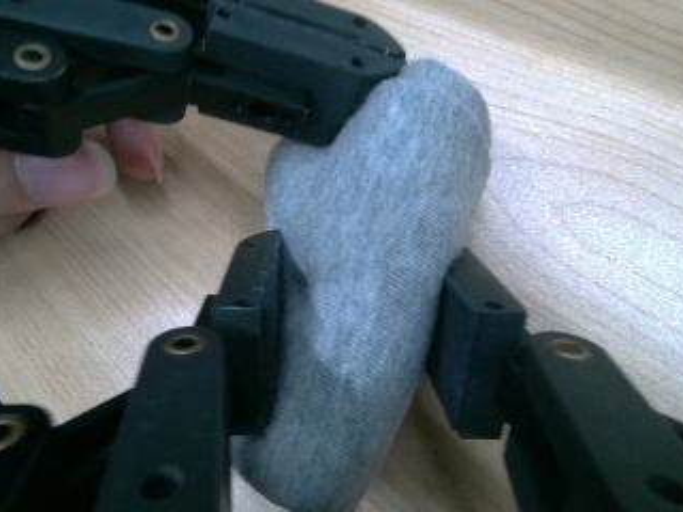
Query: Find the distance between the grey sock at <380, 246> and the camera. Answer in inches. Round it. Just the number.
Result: 3
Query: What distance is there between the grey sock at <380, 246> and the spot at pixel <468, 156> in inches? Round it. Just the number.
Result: 1
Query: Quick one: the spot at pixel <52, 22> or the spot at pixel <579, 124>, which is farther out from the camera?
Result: spot at pixel <579, 124>
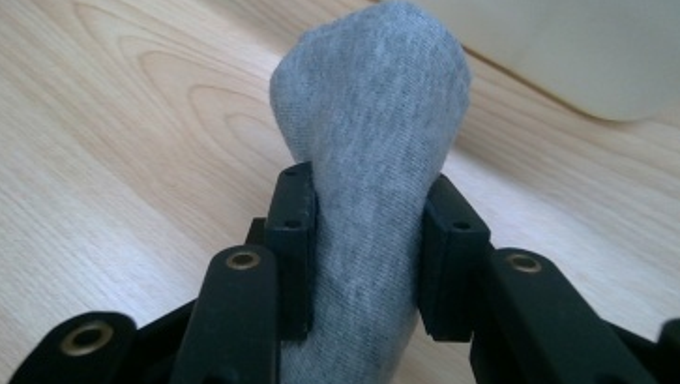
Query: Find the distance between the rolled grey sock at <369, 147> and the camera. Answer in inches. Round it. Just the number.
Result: 3
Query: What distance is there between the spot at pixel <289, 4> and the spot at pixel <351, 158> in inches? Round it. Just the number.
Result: 5
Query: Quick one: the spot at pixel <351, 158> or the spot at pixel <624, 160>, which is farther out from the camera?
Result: spot at pixel <624, 160>
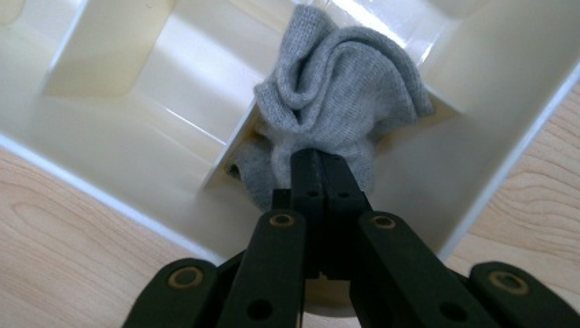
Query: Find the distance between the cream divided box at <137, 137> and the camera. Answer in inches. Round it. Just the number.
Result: 4
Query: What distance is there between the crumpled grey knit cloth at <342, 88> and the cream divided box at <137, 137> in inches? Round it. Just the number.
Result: 3
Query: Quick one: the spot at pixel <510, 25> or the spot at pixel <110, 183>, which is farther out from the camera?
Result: spot at pixel <510, 25>
